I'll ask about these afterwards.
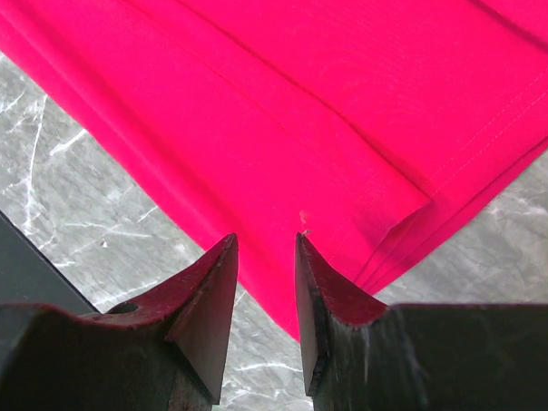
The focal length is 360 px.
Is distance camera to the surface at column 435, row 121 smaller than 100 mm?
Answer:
No
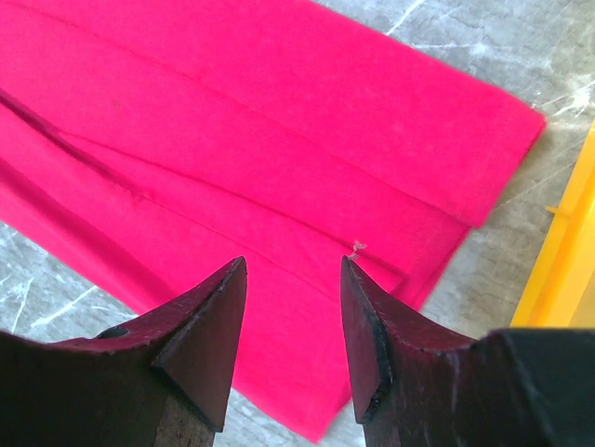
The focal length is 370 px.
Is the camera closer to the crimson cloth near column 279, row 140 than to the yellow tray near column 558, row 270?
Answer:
No
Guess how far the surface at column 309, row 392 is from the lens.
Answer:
Around 267 mm
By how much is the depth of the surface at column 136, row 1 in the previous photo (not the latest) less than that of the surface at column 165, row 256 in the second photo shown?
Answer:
67 mm
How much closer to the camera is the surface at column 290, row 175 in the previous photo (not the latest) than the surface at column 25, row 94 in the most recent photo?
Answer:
74 mm
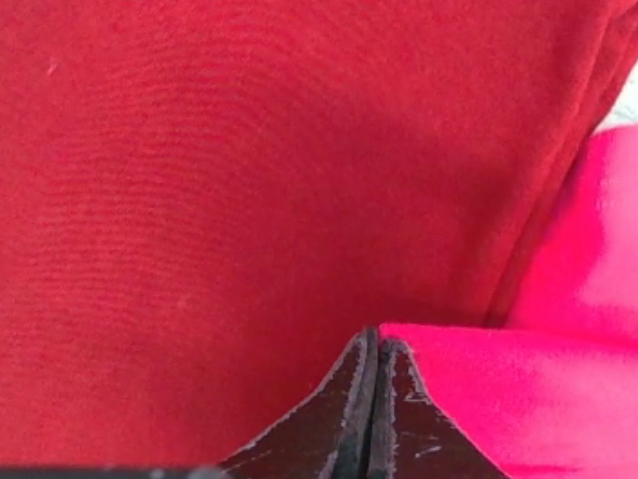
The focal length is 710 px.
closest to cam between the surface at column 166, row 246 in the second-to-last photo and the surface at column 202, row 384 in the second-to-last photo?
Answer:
The surface at column 202, row 384 in the second-to-last photo
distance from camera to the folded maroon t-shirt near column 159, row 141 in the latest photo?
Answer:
Around 177 mm
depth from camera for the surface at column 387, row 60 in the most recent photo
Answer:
Around 184 mm
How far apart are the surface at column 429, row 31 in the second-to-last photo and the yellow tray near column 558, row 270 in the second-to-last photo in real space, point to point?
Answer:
Around 144 mm
